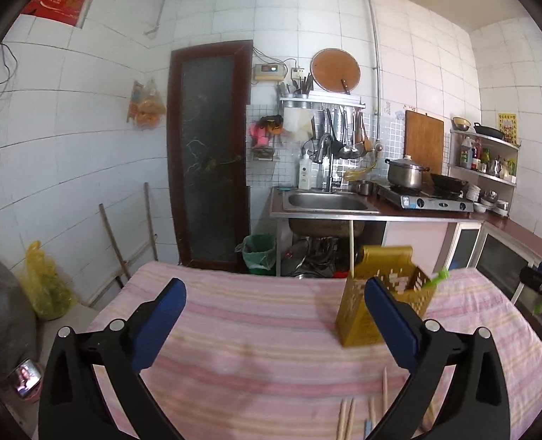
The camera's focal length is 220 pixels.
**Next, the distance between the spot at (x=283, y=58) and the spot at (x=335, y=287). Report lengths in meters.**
About 1.52m.

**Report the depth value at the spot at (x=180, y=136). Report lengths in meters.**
About 1.49m.

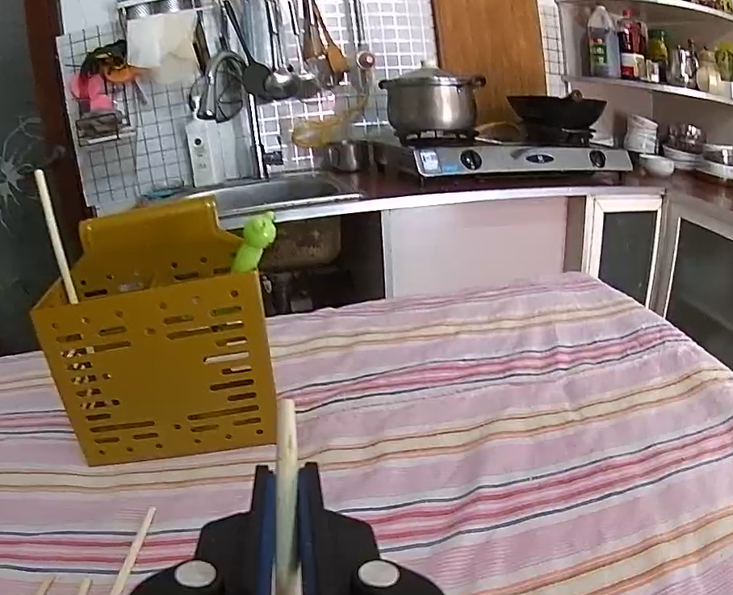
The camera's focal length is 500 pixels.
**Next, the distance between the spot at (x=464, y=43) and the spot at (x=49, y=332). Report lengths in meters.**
About 1.66m.

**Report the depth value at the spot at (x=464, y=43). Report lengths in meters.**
About 1.55m.

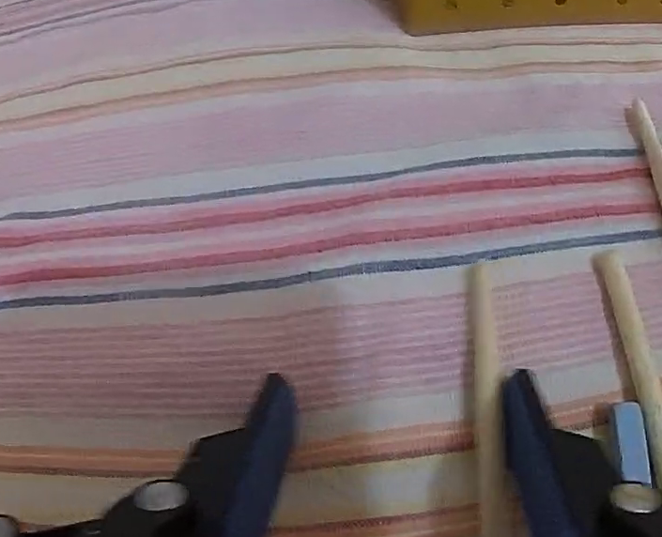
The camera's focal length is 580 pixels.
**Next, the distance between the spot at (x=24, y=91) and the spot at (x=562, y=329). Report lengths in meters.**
About 0.21m.

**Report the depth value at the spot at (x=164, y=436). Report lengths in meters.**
About 0.12m.

